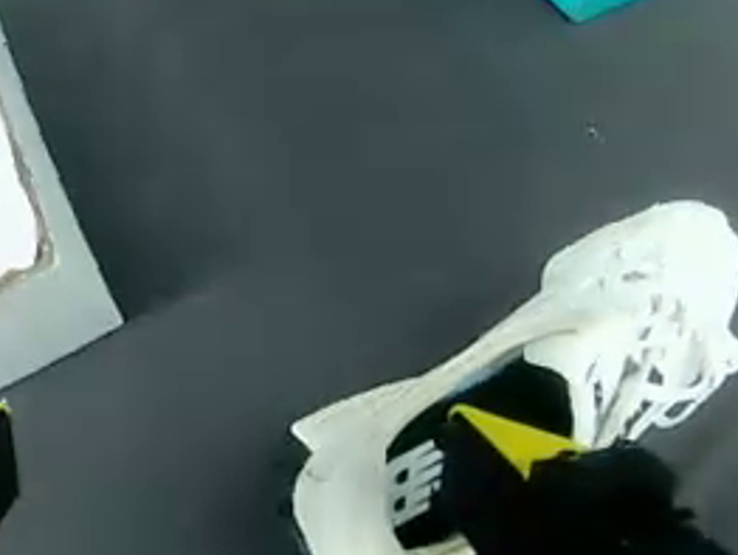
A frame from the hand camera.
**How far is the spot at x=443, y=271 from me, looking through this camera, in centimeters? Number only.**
33.1

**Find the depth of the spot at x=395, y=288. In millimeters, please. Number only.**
325

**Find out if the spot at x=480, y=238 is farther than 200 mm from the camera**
Yep.

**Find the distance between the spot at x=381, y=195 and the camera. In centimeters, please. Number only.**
33.9

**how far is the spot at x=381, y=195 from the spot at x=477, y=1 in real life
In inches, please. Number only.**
6.9

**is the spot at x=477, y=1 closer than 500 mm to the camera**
Yep.

